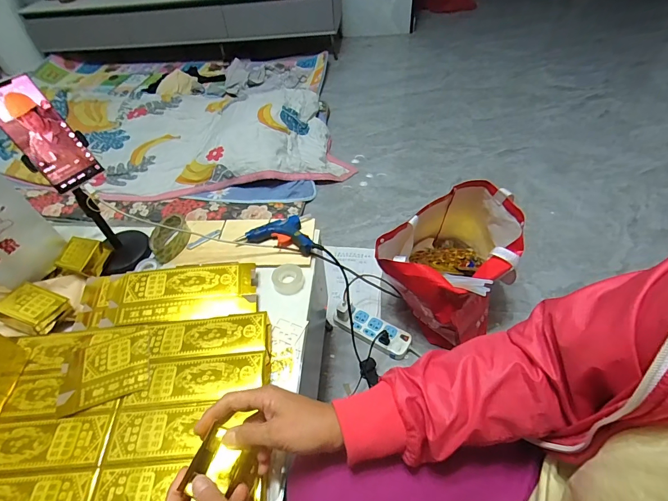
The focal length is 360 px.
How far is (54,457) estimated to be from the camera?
16.45 inches

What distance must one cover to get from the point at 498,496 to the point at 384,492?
0.386 feet

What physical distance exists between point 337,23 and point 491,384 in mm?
2116

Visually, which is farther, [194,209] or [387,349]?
[194,209]

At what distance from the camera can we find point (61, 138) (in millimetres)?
494

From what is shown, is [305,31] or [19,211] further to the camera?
[305,31]

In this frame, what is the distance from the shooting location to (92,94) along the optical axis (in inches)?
69.84

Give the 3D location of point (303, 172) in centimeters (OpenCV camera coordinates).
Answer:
(-11.2, -28.1, 130.0)

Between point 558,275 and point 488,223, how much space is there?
1.163 feet

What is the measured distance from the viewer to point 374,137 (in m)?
1.516

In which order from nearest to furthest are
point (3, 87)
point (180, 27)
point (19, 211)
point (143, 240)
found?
1. point (3, 87)
2. point (19, 211)
3. point (143, 240)
4. point (180, 27)

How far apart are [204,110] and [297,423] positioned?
1.557m

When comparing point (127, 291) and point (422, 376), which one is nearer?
point (422, 376)

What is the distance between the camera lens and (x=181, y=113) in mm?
1564

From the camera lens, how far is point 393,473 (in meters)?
0.376

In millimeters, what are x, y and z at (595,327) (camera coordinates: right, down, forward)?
(205, 61, 293)

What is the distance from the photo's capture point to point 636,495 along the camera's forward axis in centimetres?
20.7

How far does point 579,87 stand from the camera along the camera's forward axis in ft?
5.918

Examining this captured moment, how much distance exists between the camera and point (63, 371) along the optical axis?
1.600 feet

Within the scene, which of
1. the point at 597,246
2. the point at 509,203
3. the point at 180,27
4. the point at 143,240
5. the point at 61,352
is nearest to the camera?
the point at 61,352

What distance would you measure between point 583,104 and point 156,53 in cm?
213.8

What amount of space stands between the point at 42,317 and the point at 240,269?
310 mm

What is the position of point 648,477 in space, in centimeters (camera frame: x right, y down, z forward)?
(17.2, 12.5, 20.6)
